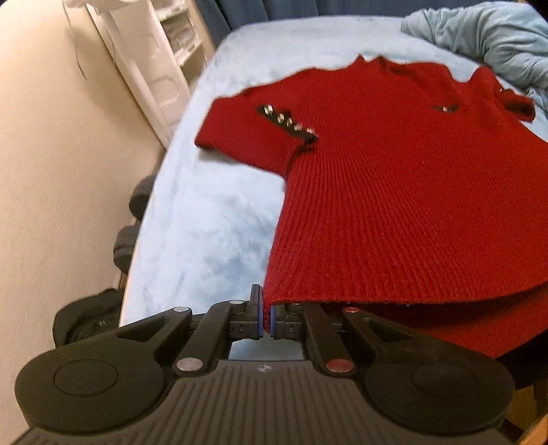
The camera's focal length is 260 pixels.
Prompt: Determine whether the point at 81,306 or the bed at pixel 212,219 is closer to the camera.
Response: the bed at pixel 212,219

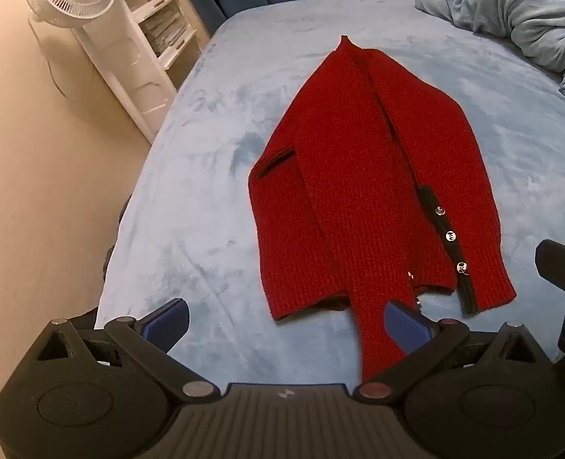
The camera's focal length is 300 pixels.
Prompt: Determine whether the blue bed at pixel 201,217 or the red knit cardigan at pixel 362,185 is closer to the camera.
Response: the red knit cardigan

